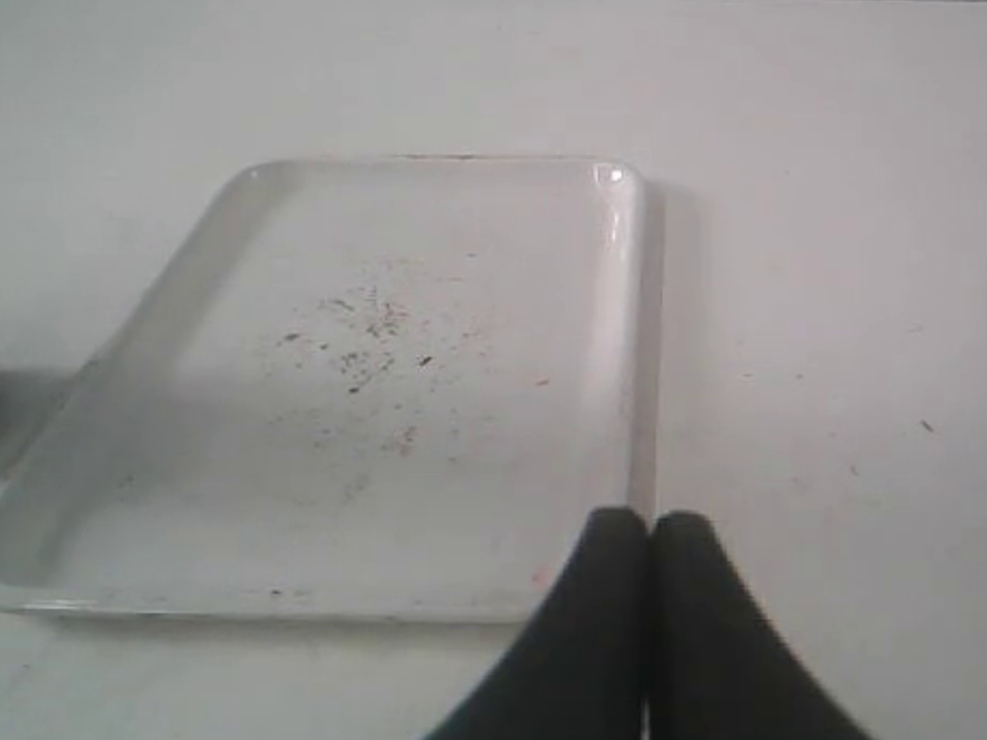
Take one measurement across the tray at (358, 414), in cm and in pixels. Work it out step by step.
True size ≈ 19.6 cm
Opposite edges: (79, 381), (631, 392)
Size in the image = √((631 - 79)² + (392 - 381)²) = 552 px
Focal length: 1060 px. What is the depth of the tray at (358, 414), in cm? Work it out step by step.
Distance from the camera = focal length · true size / size in the image = 1060 · 19.6 / 552 = 37.6 cm
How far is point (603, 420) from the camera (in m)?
0.369
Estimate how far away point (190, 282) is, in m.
0.433
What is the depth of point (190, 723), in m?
0.280
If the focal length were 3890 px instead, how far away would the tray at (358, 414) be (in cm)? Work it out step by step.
Distance from the camera = focal length · true size / size in the image = 3890 · 19.6 / 552 = 138.1 cm
